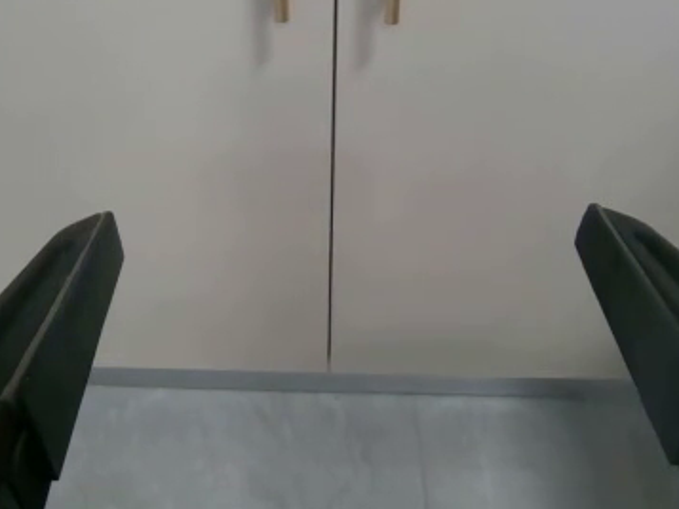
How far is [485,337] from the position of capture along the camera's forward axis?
0.638m

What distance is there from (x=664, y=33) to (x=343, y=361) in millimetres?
415

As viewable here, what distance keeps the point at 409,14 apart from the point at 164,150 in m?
0.210

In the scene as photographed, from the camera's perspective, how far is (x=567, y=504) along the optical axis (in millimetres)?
679

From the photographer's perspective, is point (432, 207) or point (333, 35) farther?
point (432, 207)

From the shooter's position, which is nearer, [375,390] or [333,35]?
[333,35]

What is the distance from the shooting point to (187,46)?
42.1cm

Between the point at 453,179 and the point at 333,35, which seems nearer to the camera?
the point at 333,35

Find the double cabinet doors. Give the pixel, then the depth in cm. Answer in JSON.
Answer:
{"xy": [333, 135], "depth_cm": 47.8}

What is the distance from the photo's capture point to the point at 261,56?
42.8cm

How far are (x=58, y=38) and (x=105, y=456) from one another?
47.6 cm

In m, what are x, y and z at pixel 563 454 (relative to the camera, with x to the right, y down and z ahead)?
(0.256, 0.230, 0.720)

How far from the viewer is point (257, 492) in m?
0.673

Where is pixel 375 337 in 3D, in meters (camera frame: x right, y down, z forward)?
(0.036, 0.084, 0.635)

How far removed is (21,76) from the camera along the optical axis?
0.434 meters

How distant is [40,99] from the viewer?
0.447 metres

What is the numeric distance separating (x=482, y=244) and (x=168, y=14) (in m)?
0.317

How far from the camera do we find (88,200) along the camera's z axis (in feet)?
1.678
